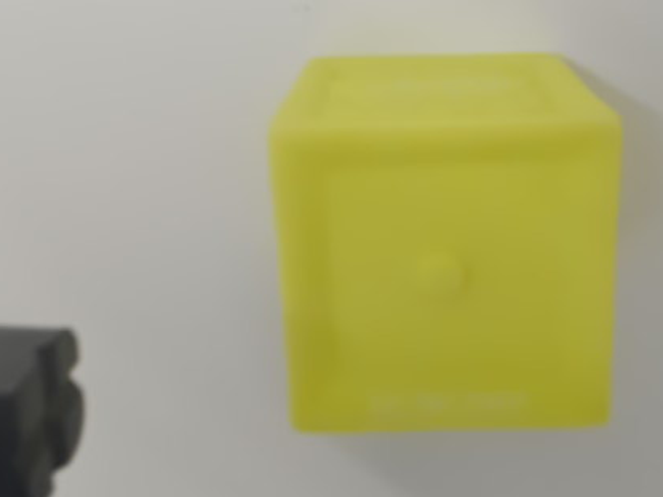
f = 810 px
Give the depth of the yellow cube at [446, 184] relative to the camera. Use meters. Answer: I'd estimate 0.131 m.
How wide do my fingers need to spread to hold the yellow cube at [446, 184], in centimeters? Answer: About 5.6 cm across.
